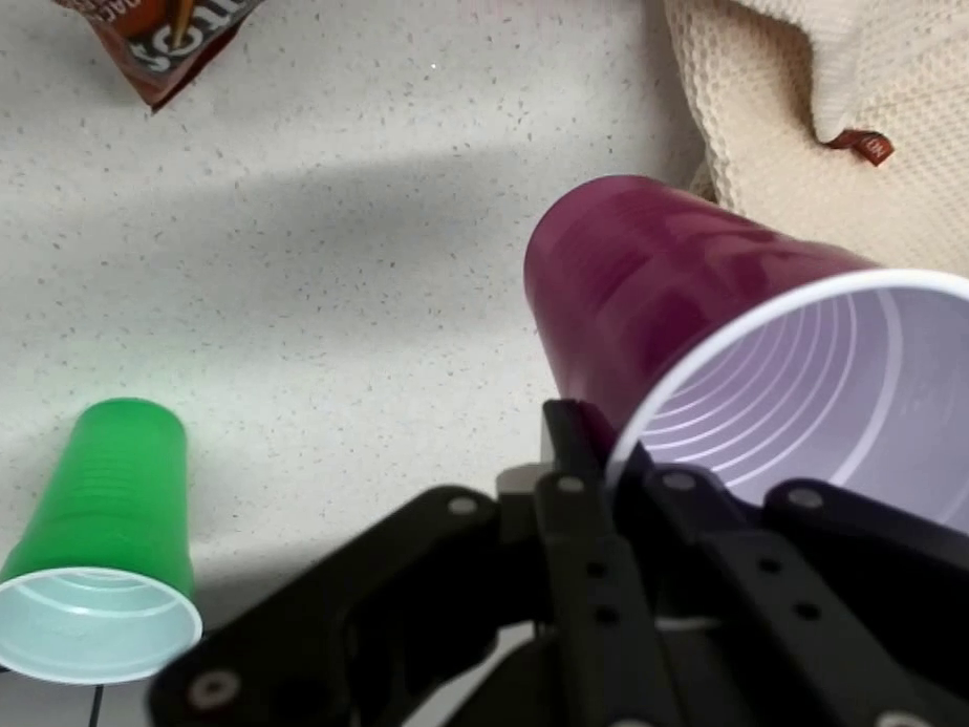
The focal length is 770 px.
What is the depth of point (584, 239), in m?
0.19
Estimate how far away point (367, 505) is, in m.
0.50
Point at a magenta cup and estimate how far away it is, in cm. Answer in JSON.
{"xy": [759, 355], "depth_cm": 20.9}
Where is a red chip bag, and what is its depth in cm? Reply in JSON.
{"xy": [164, 35], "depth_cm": 23.4}
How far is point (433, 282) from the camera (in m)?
0.39
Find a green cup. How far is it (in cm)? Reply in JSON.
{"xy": [84, 620], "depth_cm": 35.2}
